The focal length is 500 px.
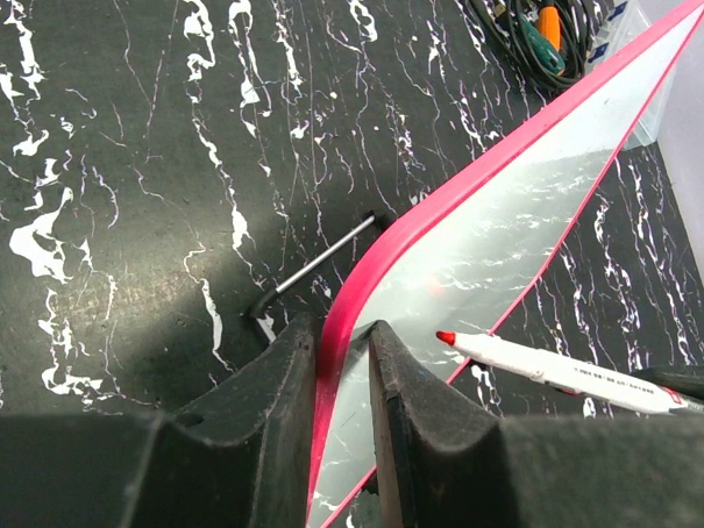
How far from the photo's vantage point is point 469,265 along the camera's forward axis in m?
0.202

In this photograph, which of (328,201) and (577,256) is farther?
(577,256)

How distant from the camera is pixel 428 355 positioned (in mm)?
237

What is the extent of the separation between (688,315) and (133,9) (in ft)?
2.586

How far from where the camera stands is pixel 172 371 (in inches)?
12.50

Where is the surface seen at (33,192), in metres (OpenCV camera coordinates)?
(-0.188, -0.042, 0.293)

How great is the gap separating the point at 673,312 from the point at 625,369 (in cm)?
16.3

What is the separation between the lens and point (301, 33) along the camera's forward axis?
428mm

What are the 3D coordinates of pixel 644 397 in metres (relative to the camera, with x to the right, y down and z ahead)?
(0.091, 0.042, 0.157)

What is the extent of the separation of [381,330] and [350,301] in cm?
1.1

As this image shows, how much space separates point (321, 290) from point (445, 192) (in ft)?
0.843

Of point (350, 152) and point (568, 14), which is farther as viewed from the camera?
point (568, 14)

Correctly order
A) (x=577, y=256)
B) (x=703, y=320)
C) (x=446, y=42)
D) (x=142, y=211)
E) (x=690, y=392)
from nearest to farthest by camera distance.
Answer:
(x=690, y=392)
(x=142, y=211)
(x=446, y=42)
(x=577, y=256)
(x=703, y=320)

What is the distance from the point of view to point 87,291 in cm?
29.9

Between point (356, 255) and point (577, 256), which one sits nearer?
point (356, 255)

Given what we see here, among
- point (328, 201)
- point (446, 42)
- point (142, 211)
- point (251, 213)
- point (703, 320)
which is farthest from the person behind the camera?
point (703, 320)

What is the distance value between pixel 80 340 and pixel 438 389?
0.878 ft

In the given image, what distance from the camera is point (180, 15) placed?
368 millimetres

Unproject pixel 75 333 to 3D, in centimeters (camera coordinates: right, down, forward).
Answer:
(-16.1, 4.0, 29.1)

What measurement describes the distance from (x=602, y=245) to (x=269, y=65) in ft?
1.522

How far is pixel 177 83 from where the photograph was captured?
0.356 m

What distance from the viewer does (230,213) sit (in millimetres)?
360

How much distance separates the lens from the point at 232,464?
0.149 ft
